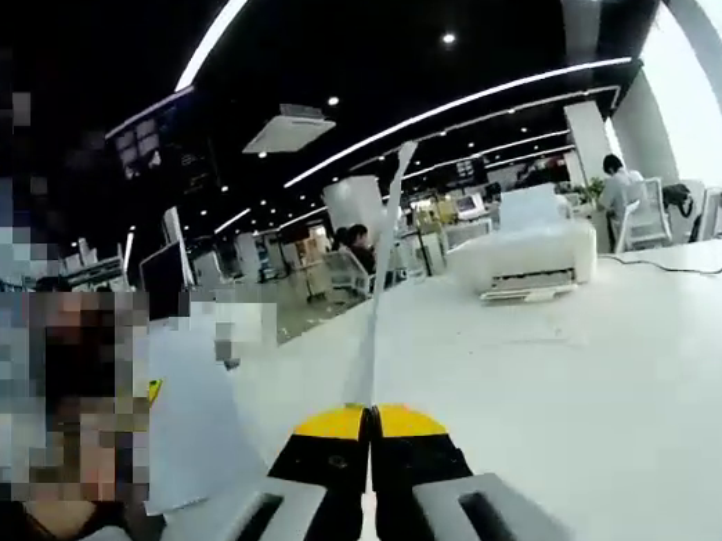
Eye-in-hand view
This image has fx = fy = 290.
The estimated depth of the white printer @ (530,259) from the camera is 685 millimetres.
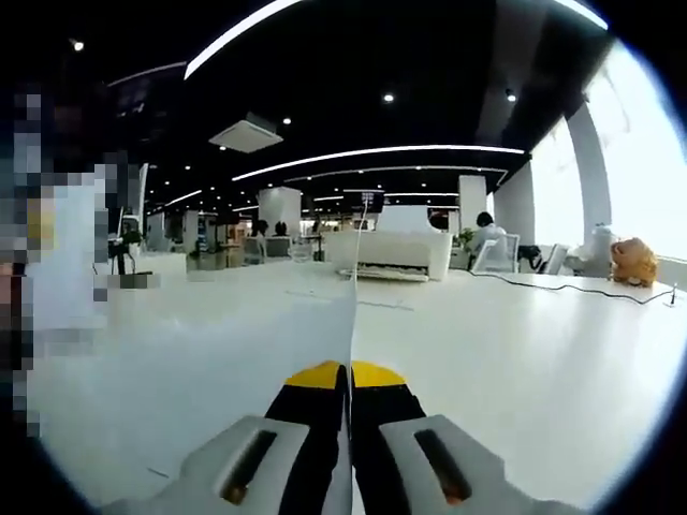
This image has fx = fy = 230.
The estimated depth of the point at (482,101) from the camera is 2060 millimetres.
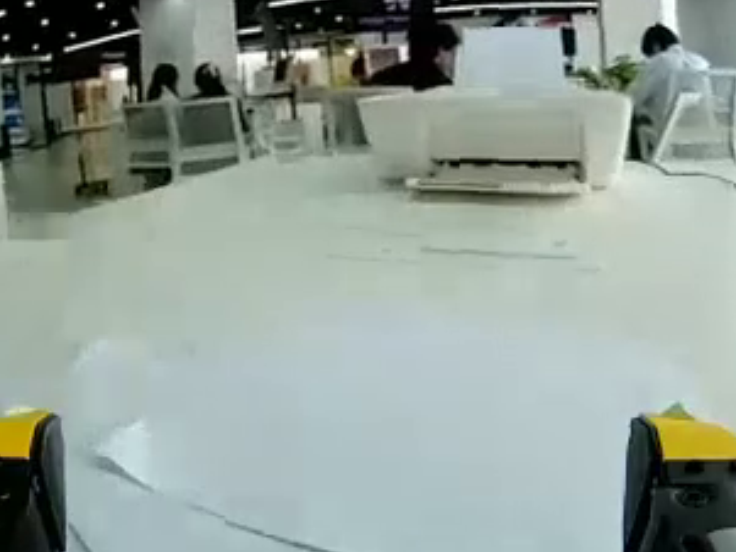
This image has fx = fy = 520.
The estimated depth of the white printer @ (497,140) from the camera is 762 millimetres.
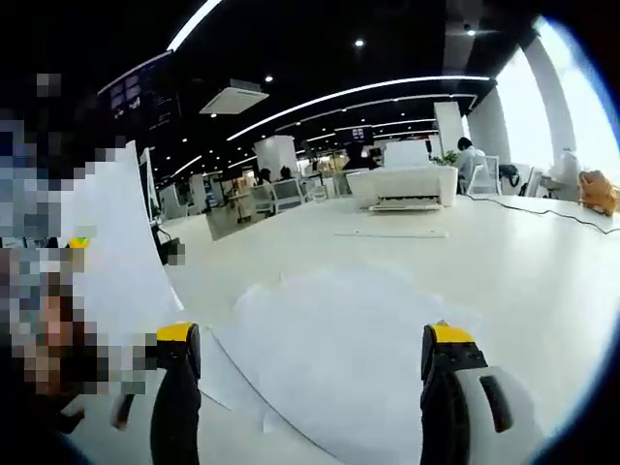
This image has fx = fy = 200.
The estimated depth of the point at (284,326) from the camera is 233 millimetres.
